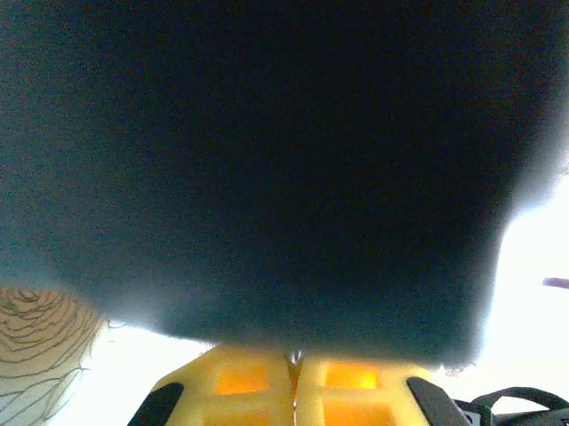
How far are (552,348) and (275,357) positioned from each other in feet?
2.263

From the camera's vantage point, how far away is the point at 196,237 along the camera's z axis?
6.4 centimetres

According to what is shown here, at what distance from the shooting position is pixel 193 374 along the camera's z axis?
0.216 ft

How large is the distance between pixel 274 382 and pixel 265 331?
0.012 meters

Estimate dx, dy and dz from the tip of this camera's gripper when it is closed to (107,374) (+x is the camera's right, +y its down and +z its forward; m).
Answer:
(-0.049, 0.008, -0.004)

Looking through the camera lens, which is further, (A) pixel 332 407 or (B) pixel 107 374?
(B) pixel 107 374

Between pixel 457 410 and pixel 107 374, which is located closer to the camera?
pixel 457 410

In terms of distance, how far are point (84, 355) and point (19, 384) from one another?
0.015 m

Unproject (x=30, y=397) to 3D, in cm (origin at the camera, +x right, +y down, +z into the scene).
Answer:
(-5.3, 3.8, 7.1)

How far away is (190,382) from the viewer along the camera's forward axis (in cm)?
6.3

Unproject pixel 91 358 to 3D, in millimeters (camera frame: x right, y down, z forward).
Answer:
(-49, 36, 85)

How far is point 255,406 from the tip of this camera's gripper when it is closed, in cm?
3.7

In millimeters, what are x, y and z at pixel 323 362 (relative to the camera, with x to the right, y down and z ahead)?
(7, 31, 71)

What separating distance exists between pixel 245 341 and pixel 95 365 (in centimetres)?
4.2

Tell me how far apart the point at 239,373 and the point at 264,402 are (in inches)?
0.59

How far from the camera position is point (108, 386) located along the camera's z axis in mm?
90

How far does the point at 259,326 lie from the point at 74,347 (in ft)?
0.150

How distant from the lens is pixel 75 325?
8.1cm

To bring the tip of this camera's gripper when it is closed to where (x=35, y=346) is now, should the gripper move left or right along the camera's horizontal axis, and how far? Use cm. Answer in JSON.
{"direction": "left", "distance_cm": 5.5}

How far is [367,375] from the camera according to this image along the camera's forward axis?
69 millimetres

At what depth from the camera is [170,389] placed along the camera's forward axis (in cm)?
6.1

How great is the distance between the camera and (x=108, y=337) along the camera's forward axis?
9.0 cm

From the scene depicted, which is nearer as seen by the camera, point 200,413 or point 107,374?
point 200,413

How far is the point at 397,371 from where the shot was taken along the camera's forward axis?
6.6 centimetres
